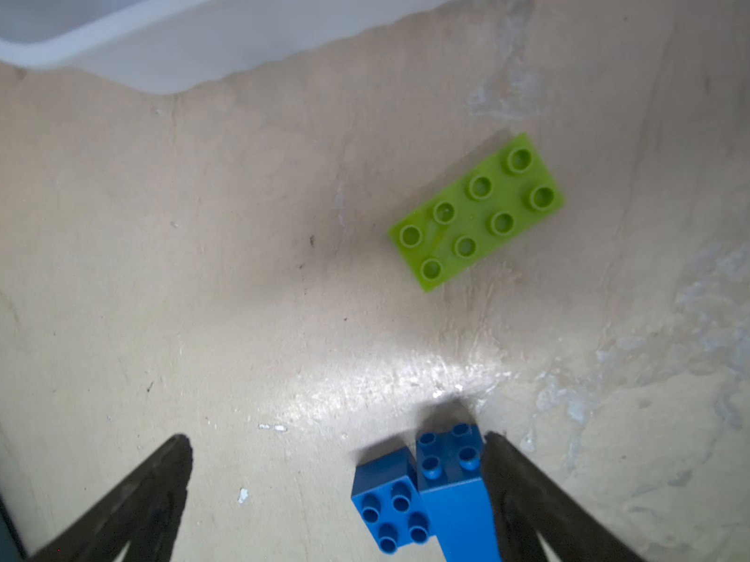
Query: For a narrow frame that holds only half the photo, left or right, which half should go in so the part of the white container at column 212, row 45 is included?
Result: left
Query: Going to the lime green rectangular plastic brick at column 506, row 195 and then back again, does the gripper move rightward first, in the camera's view?
Result: yes
